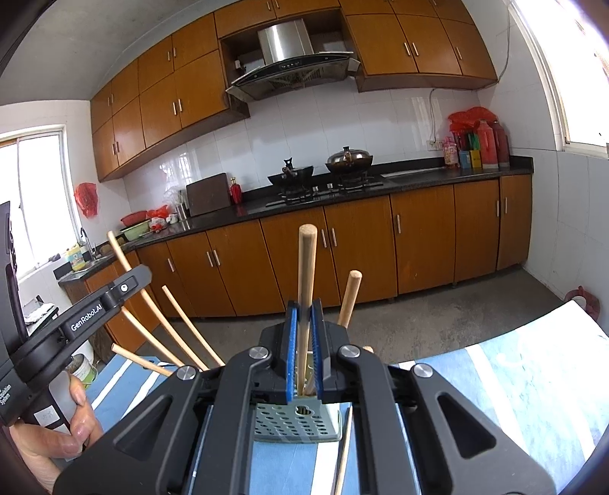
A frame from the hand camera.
### Depth reading at the perforated grey-green utensil holder @ [297, 423]? Use centimetres. Reply in plain English.
Approximately 21.8 centimetres.

### Which of pixel [197, 172] and pixel [163, 136] is the camera farther from? Reply in plain English.
Pixel [197, 172], it's more distant.

### Not the pixel distance, the real one: how far is pixel [186, 383] from the perforated grey-green utensil holder @ [297, 423]? Use centimetres. Reply in plain English.
Just about 22.7 centimetres.

### Of pixel [255, 174] and pixel [455, 184], which one is farther from the camera? Reply in plain English.
Pixel [255, 174], by depth.

